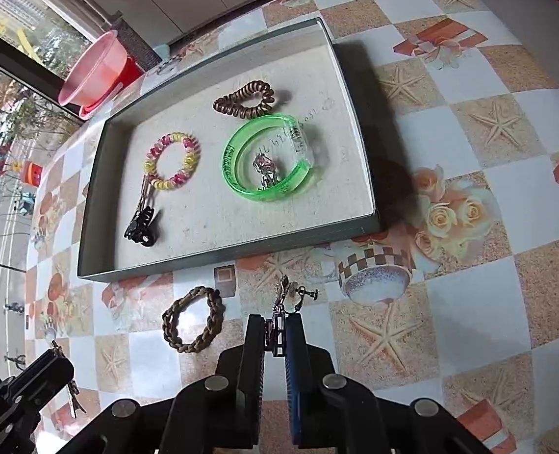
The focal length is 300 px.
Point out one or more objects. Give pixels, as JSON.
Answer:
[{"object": "green bangle", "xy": [266, 161]}, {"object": "small silver earring", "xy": [282, 301]}, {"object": "braided bracelet", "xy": [192, 319]}]

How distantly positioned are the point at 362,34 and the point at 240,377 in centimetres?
31.8

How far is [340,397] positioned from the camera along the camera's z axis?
0.065 metres

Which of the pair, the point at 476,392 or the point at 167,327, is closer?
the point at 476,392

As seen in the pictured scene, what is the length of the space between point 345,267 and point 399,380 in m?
0.084

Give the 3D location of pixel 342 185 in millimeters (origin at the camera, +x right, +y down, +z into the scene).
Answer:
(46, -31, 214)

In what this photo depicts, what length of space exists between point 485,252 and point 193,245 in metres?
0.224

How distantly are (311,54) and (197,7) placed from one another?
1470mm

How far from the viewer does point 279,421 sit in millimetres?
180

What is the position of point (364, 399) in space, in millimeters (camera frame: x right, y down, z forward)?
(21, 42, 63)

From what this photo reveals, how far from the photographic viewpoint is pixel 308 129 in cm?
23.9

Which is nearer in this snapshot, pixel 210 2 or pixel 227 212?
pixel 227 212

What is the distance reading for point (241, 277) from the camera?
227 millimetres

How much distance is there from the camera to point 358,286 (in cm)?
19.1

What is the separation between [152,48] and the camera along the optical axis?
140.8 cm

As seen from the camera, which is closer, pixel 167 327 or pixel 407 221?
pixel 407 221

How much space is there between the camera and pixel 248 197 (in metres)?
0.231

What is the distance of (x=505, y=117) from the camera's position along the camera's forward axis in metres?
0.178
